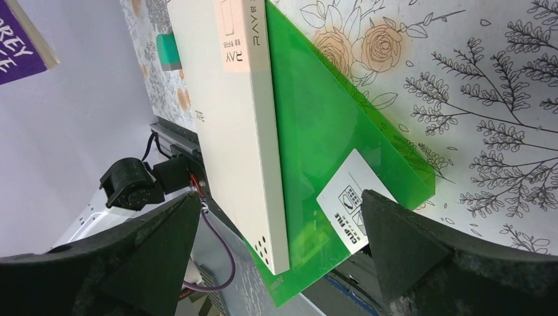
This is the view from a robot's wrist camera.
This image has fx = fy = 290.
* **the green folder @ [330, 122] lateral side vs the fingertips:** right
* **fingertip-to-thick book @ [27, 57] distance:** 35 cm
